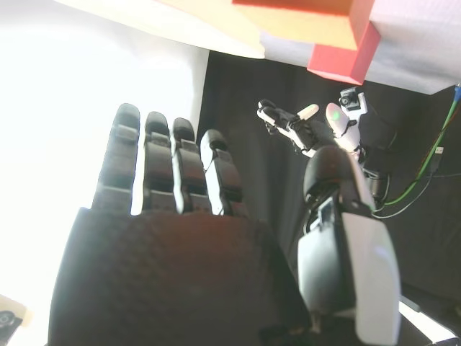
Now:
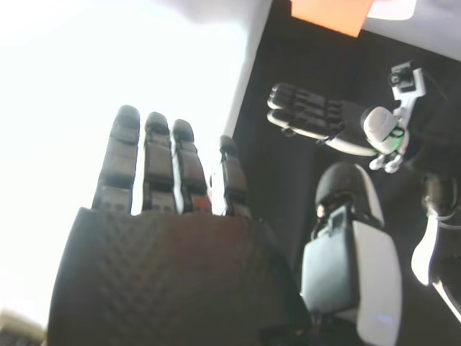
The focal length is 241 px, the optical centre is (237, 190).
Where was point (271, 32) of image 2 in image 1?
[214, 71]
